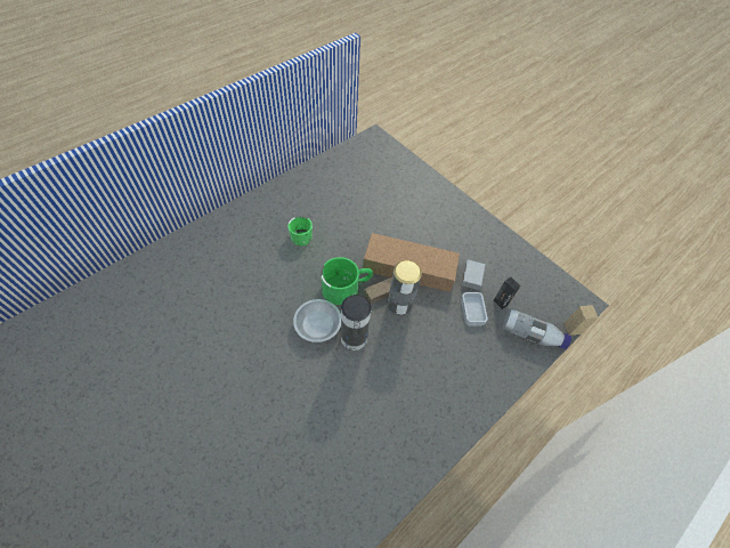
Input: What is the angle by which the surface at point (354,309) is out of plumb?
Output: ~89°.
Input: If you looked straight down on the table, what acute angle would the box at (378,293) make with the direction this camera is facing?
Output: ~58°.
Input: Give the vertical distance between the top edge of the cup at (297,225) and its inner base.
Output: ~39 millimetres.
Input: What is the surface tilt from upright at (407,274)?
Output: ~89°.
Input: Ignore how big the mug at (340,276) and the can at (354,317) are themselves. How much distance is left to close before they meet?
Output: ~55 millimetres.
